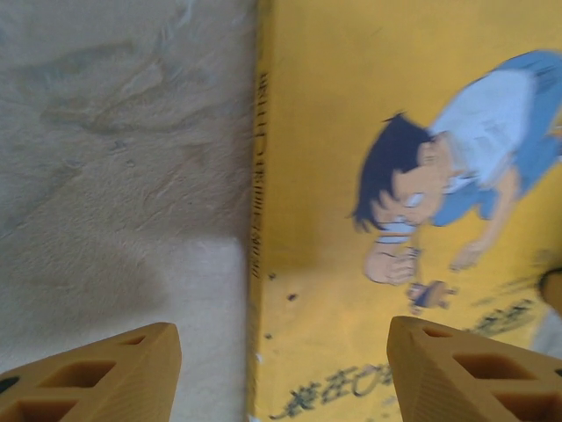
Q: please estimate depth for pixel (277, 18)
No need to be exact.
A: Around 79 millimeters
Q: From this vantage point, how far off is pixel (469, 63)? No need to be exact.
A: Around 103 millimeters
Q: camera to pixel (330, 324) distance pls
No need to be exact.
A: Around 122 millimeters
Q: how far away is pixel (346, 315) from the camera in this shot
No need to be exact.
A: Around 124 millimeters
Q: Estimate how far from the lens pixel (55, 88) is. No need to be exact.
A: Around 74 millimeters
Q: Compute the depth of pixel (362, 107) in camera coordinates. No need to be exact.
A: Around 94 millimeters
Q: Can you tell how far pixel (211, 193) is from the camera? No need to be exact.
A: Around 96 millimeters
